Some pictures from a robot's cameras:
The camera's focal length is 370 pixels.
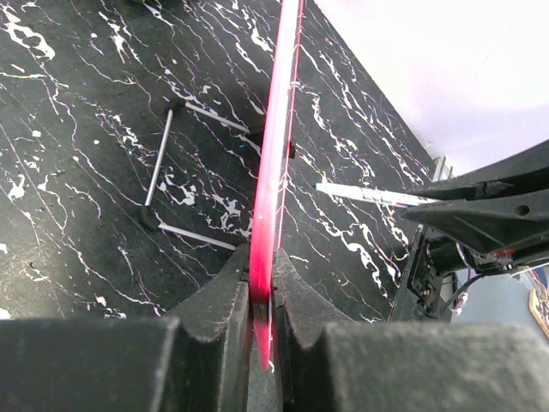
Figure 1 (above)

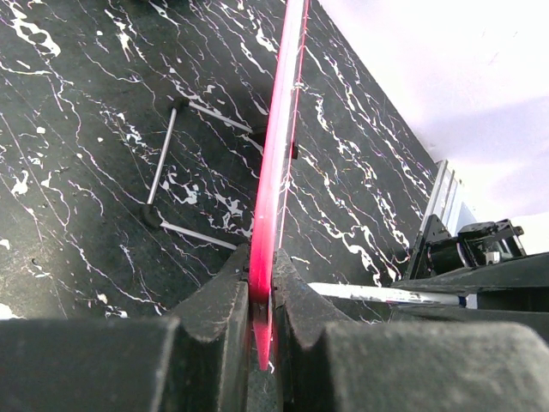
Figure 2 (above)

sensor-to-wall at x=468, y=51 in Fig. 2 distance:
68.0 centimetres
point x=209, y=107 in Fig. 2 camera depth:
44.1 centimetres
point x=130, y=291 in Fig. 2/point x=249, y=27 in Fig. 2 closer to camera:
point x=130, y=291 in Fig. 2
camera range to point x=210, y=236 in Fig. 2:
38.3 centimetres
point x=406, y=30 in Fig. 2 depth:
70.5 centimetres
